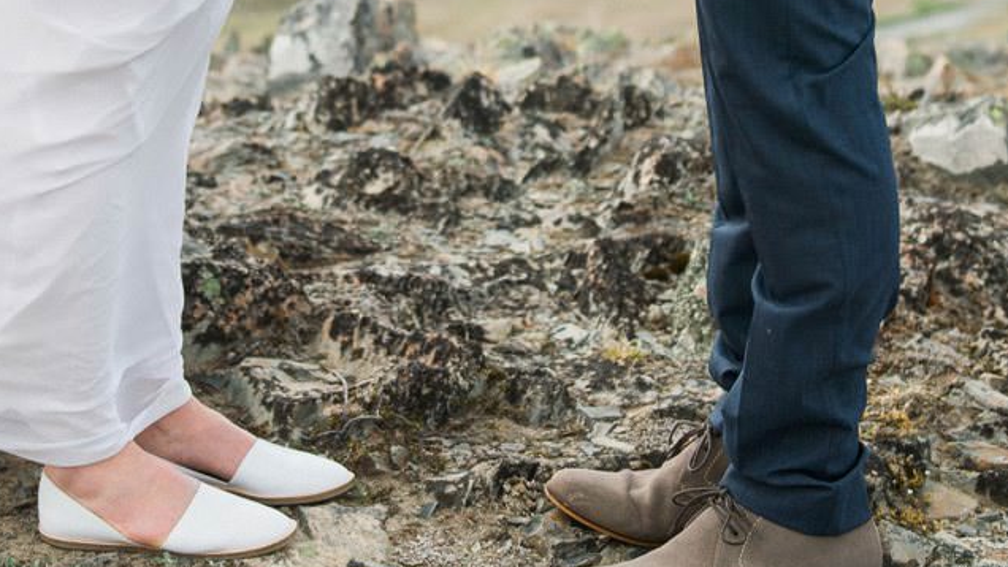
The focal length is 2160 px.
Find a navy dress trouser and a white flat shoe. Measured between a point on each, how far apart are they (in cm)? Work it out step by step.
Navy dress trouser: at (791, 94), depth ≈ 181.8 cm
White flat shoe: at (184, 537), depth ≈ 205.7 cm
Offset in the image plane ≈ 69.3 cm
Depth offset = 205.7 - 181.8 = 23.9 cm
Distance = √(offset in the image plane² + depth offset²) = √(69.3² + 23.9²) = 73.3 cm
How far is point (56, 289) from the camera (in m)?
1.967
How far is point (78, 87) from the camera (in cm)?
195.5
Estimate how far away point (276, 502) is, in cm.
216.0
